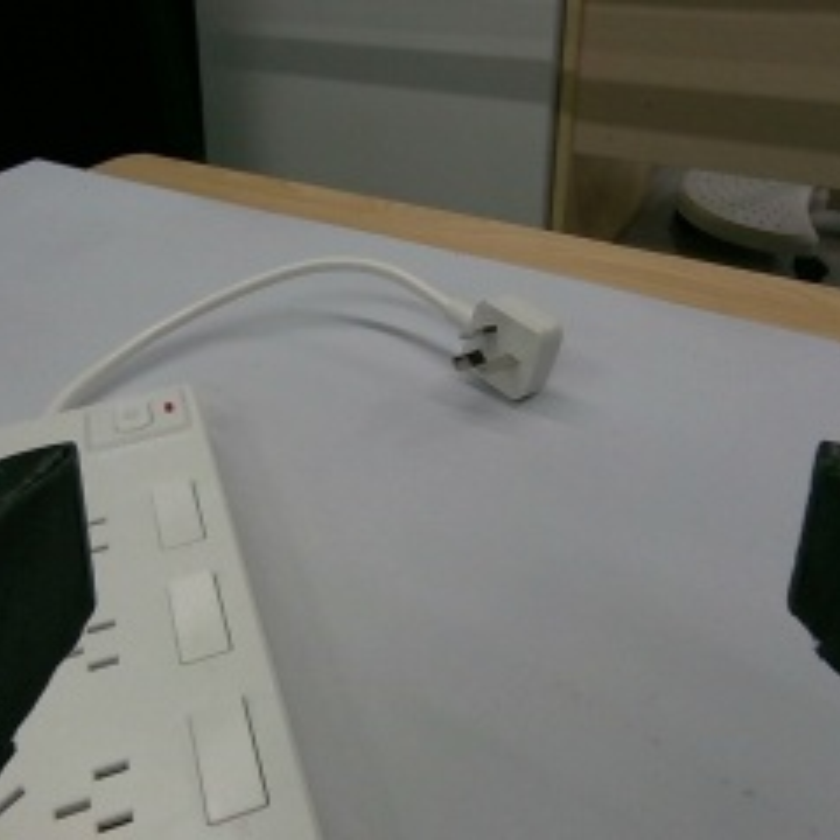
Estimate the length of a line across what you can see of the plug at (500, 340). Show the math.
True span ≈ 3.7 cm
Edge pixels: (470, 326), (551, 366)
Span in the image = √((551 - 470)² + (366 - 326)²) = 90 px
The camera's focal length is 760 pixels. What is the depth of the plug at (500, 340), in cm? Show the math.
Distance from the camera = focal length · true span / span in the image = 760 · 3.7 / 90 = 31.2 cm
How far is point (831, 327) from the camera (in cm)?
37.7
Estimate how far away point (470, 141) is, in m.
1.49
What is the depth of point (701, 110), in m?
1.31
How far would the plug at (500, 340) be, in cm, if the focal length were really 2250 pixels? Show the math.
Distance from the camera = focal length · true span / span in the image = 2250 · 3.7 / 90 = 92.5 cm
